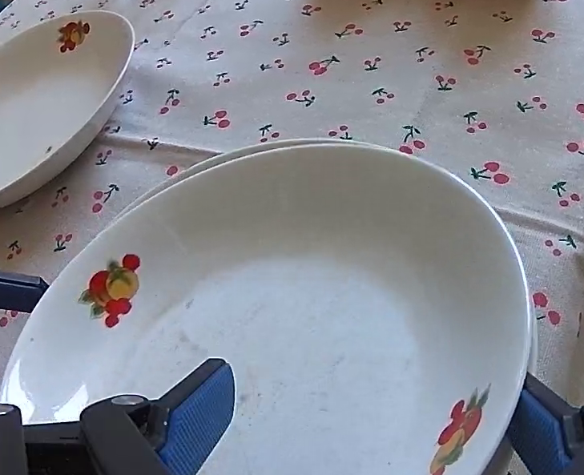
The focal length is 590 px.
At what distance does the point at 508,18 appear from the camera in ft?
1.045

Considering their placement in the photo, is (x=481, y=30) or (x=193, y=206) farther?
(x=481, y=30)

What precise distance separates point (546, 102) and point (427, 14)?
0.108 m

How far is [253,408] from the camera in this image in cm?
17.8

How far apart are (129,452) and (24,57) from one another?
1.312 feet

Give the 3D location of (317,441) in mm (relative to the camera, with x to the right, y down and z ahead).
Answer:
(6, 58, 162)

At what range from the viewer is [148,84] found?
36.1 cm

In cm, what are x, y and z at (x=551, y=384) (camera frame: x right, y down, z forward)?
(9.0, 5.2, 19.0)

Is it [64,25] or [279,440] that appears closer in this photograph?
[279,440]

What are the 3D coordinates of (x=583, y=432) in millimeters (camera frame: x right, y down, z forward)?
(48, 33, 88)

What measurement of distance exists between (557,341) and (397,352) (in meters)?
0.072

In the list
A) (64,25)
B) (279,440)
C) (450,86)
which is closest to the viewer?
(279,440)

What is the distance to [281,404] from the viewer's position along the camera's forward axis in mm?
175

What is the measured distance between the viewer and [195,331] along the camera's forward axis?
20.1cm

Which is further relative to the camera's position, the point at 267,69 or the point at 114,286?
the point at 267,69

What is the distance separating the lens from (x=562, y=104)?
0.264m

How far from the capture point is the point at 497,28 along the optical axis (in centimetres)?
31.5

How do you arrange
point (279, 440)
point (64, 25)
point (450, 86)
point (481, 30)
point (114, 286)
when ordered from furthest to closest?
1. point (64, 25)
2. point (481, 30)
3. point (450, 86)
4. point (114, 286)
5. point (279, 440)

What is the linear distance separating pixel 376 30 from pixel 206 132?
118mm

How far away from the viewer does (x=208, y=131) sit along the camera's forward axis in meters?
0.317

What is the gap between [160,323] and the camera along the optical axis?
0.206m

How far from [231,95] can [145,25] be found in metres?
0.136

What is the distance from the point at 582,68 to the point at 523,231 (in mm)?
113
